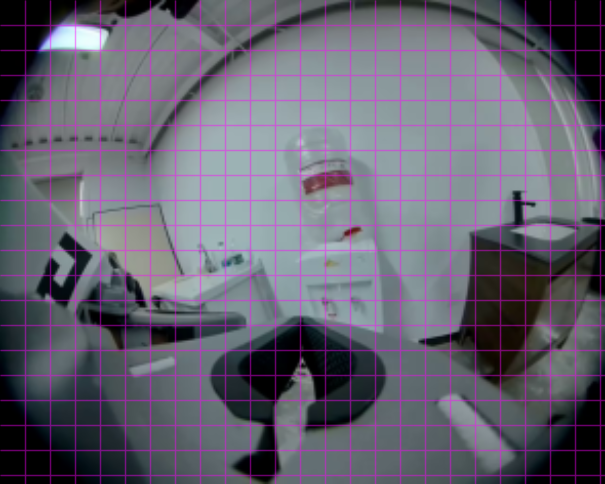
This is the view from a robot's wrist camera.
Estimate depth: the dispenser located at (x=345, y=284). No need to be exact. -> 19 inches
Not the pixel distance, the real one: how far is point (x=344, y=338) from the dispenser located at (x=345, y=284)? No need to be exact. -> 18 inches
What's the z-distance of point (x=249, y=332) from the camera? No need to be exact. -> 3 inches
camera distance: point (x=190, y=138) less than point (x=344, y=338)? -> No
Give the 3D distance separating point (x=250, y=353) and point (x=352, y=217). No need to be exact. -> 20 inches
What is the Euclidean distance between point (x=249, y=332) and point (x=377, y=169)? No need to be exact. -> 29 inches
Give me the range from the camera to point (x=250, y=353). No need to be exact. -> 2 inches
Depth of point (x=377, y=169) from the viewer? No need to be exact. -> 23 inches
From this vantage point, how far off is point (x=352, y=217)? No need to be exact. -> 20 inches
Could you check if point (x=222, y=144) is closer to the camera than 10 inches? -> No
